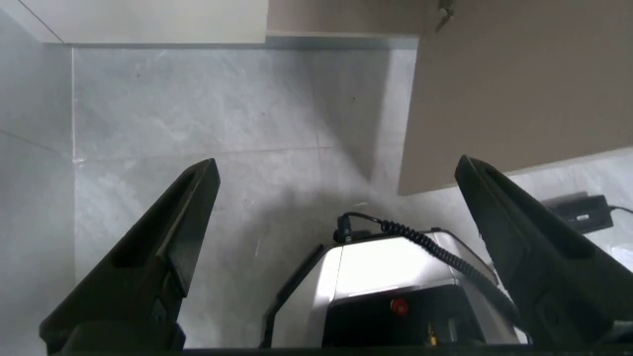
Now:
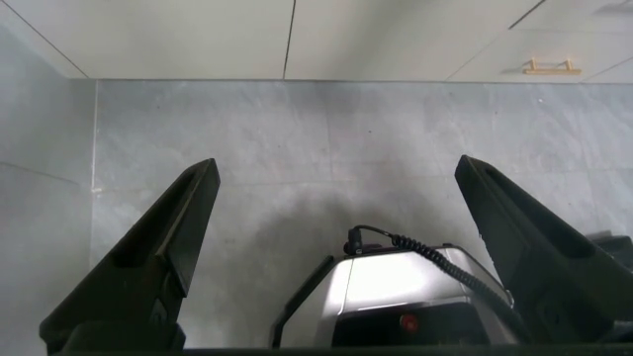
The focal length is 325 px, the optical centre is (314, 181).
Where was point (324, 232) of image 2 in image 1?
[312, 198]
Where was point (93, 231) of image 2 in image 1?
[77, 202]
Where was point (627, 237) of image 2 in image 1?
[602, 196]
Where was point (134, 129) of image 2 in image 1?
[114, 98]
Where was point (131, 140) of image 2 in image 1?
[111, 110]
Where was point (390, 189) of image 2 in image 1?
[375, 155]
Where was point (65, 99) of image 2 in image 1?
[40, 64]
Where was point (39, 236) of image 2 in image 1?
[20, 202]
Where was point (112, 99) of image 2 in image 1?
[89, 67]
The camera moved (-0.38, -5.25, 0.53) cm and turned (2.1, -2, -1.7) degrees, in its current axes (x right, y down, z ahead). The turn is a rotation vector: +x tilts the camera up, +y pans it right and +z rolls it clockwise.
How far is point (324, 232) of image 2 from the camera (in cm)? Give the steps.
Match in image 1: (312, 198)
Lens distortion: small
With the camera's turn undone = (312, 198) rotated by (-2.1, 2, 1.7) degrees = (323, 210)
Shift in y = 210 - 232 = -22 px
Pixels from centre = 210 - 181 = 29 px
Depth = (focal length · move down - pixels from centre · move ahead) / shift = (325 · (-5.25) - 29 · 0.53) / (-22) = (-1706.25 - 15.37) / (-22) = -1721.62 / (-22) = 78.3 cm
